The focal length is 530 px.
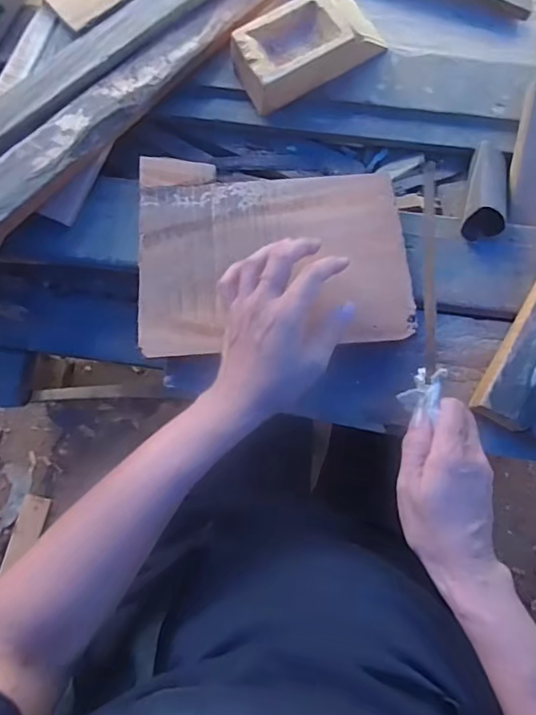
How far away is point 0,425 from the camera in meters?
1.175

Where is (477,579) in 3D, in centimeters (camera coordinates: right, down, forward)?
(14.5, 15.0, 37.1)

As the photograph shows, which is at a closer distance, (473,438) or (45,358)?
(473,438)

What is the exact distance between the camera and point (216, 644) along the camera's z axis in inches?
13.86

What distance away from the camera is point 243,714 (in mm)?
264

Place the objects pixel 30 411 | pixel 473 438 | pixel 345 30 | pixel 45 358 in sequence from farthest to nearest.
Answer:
pixel 30 411, pixel 45 358, pixel 345 30, pixel 473 438

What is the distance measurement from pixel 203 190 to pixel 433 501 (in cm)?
32.4

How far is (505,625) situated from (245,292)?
292 millimetres

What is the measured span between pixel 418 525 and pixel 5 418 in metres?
1.029

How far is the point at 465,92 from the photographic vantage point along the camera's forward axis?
494mm

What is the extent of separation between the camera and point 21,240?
0.500 meters

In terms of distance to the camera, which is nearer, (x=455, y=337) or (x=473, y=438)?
(x=473, y=438)

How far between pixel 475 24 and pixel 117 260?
470 millimetres

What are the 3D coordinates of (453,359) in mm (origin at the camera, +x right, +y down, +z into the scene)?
(171, 1, 476)

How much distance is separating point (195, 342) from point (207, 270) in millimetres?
65

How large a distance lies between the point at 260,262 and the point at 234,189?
10.7cm

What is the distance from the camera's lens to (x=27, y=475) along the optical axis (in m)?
1.161

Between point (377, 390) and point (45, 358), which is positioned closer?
point (377, 390)

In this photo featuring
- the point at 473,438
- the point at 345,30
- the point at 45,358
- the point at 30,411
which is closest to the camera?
the point at 473,438

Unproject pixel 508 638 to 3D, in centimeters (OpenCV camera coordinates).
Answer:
(15.7, 18.1, 35.5)

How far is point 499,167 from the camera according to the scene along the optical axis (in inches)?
18.77

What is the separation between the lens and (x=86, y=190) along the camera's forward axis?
49.9 cm

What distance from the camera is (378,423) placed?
475 mm
